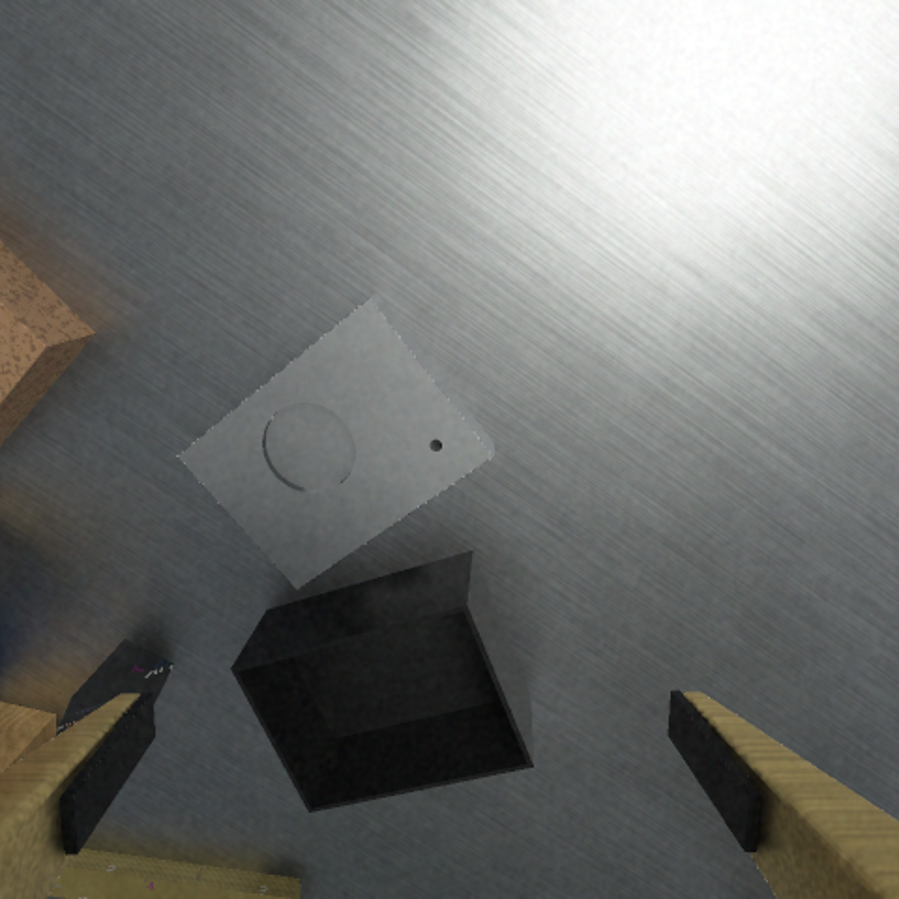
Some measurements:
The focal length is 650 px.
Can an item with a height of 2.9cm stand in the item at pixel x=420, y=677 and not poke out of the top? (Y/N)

Y

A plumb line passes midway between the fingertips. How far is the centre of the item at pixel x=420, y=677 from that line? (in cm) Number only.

14.8

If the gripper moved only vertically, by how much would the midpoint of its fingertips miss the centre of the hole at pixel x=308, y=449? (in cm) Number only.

7.8

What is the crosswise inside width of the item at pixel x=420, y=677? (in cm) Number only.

8.9

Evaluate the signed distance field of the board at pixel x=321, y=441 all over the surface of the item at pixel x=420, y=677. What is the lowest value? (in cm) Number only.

1.5

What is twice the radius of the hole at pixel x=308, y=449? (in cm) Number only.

4.6

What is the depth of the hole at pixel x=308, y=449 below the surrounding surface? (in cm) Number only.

0.5

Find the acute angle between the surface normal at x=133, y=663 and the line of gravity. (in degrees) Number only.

90

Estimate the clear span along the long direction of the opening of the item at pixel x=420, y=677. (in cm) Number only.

11.8

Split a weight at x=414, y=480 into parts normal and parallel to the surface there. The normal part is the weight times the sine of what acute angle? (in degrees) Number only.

90

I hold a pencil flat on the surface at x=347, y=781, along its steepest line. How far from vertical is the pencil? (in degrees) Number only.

0

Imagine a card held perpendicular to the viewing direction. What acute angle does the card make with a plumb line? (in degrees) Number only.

70

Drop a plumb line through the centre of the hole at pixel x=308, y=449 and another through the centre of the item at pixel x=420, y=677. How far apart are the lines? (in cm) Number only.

13.1

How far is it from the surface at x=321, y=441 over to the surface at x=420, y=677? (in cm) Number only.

14.9

